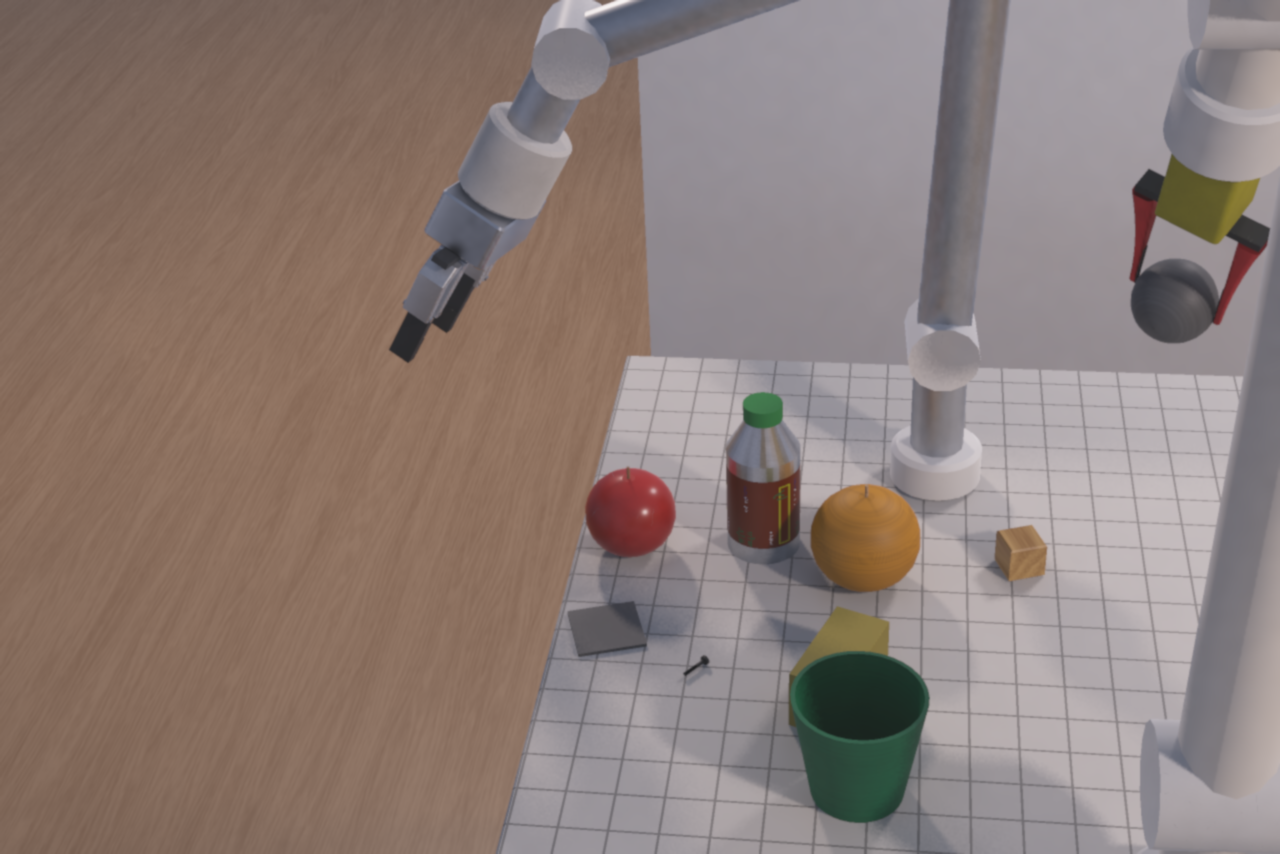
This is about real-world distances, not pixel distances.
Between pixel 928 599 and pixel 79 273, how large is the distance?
2.640 m

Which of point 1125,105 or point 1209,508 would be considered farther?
point 1125,105

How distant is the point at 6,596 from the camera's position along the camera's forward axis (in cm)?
283.6

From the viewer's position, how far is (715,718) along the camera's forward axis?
132.3 cm

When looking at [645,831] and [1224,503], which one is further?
[645,831]

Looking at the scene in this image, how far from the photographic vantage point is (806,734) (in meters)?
1.202

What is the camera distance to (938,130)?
1376 millimetres

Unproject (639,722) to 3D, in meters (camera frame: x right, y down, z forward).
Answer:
(0.000, 0.206, 1.323)

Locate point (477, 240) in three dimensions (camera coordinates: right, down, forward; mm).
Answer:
(-121, -139, 1412)

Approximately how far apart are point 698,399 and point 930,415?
0.247 m

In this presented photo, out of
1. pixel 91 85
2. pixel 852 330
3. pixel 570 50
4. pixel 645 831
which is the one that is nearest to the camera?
pixel 645 831

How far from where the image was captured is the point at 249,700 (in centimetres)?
261.8

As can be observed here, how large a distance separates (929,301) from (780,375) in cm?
27.1

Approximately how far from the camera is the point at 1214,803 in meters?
1.044

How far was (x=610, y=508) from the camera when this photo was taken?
144.4 centimetres

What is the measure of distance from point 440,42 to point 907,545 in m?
3.419

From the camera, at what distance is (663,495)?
1.455 meters
